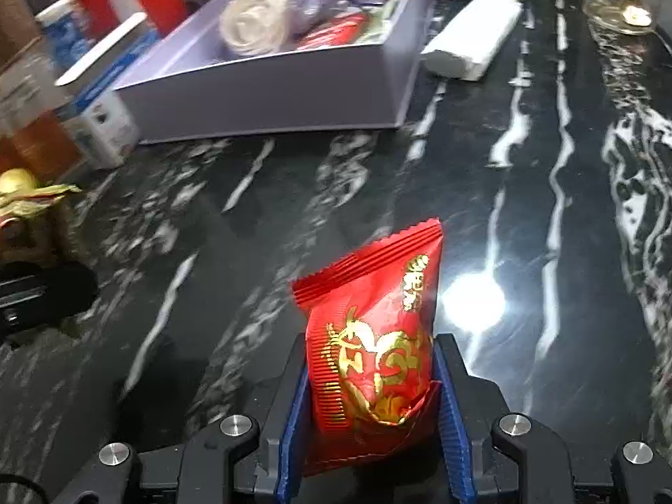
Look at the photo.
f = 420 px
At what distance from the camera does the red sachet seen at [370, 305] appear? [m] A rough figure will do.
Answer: About 0.11 m.
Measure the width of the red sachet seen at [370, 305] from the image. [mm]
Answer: About 32 mm.
